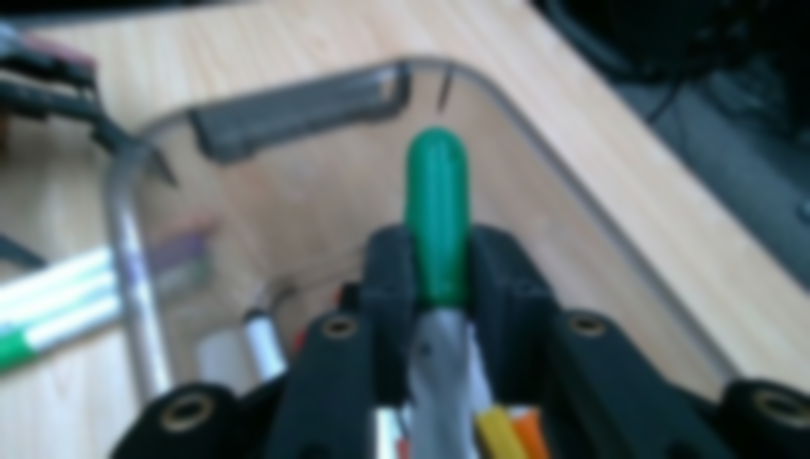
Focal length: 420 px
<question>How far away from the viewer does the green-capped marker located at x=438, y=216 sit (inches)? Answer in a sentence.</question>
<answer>I'd estimate 4.5 inches.</answer>
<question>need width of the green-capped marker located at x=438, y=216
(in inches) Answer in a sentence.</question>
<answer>It's about 0.7 inches across.</answer>
